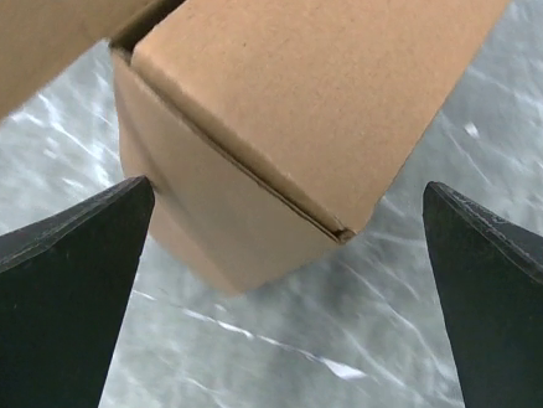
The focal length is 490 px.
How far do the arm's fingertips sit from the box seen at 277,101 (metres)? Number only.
0.05
